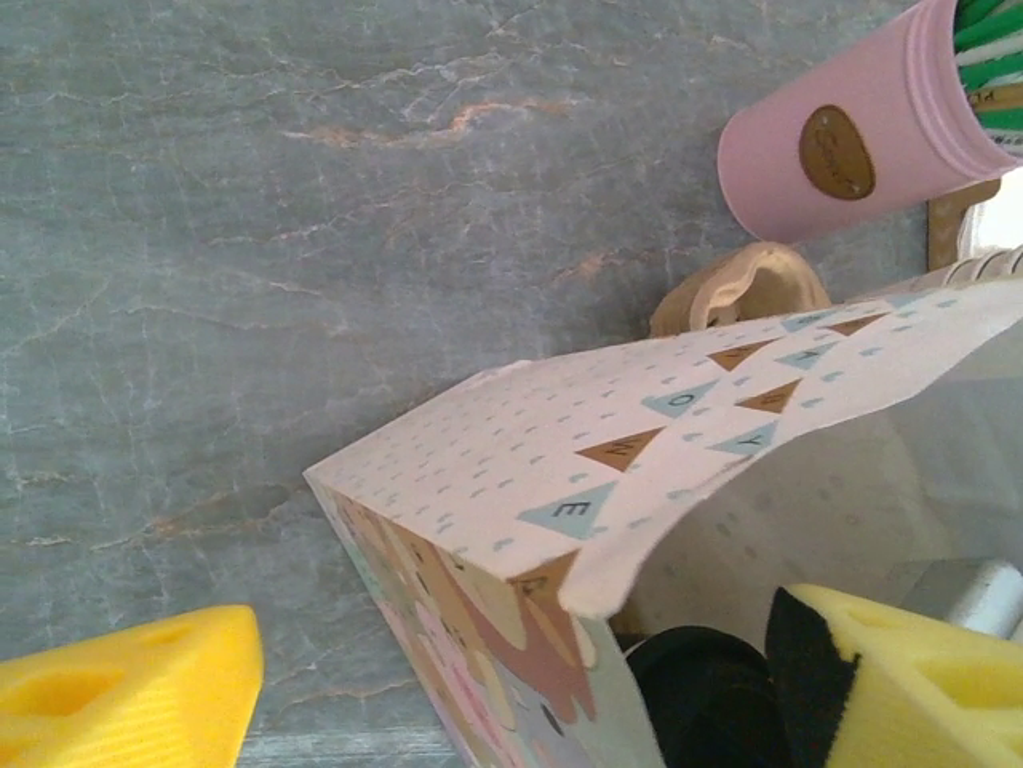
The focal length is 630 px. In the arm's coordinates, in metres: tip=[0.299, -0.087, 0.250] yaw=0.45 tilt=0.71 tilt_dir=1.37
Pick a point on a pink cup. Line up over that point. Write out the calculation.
Pink cup: at (879, 120)
Spot straight below the gripper: (291, 502)
Offset right in the picture ~ 0.280 m
Offset up in the picture ~ 0.194 m
Picture right, in the arm's axes = (cos(yaw), sin(yaw)) = (cos(0.45), sin(0.45)) = (0.900, 0.435)
Picture up, in the arm's axes = (-sin(yaw), cos(yaw)) = (-0.435, 0.900)
Move = offset right * picture right + offset up * picture up = 0.280 * (0.900, 0.435) + 0.194 * (-0.435, 0.900) = (0.168, 0.296) m
New position = tip + move = (0.299, -0.087) + (0.168, 0.296) = (0.467, 0.209) m
Length of the move = sqrt(0.168**2 + 0.296**2) = 0.340 m
Lined up before the move (within 0.02 m)? 0.340 >= 0.02, so no
